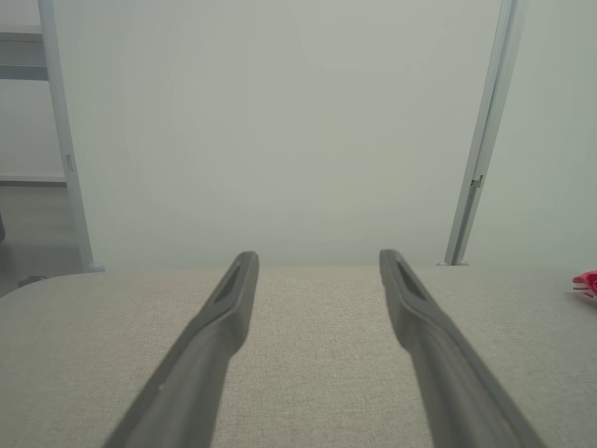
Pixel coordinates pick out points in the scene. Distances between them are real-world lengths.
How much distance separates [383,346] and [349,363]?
47mm

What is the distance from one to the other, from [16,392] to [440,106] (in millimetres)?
874

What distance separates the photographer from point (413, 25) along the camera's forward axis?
66.9cm

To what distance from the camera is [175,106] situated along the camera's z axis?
672 millimetres

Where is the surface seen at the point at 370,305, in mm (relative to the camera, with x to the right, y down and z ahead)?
(97, 110, 398)

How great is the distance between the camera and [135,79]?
0.65 m

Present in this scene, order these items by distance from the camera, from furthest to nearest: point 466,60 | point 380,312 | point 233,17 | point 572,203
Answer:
point 572,203 > point 466,60 > point 233,17 > point 380,312

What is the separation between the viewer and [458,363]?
60 mm

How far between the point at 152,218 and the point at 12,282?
42.36 inches

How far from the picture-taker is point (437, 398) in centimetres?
6.0

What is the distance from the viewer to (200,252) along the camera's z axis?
2.551 feet

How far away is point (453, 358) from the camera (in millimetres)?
61

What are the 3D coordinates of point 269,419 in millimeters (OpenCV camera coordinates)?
(-23, 160, 242)

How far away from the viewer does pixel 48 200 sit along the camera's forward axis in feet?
7.53

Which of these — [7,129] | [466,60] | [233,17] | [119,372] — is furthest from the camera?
[7,129]

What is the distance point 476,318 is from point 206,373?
0.41m

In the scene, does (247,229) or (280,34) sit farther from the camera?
(247,229)

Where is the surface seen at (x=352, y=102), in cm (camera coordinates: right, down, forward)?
(12.6, -28.2, 70.8)

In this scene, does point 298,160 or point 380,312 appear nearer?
point 380,312

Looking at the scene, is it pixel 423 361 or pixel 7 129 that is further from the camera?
pixel 7 129

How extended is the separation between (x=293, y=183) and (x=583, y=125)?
82.5 cm

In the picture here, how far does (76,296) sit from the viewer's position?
1.372ft

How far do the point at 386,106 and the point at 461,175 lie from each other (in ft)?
0.93
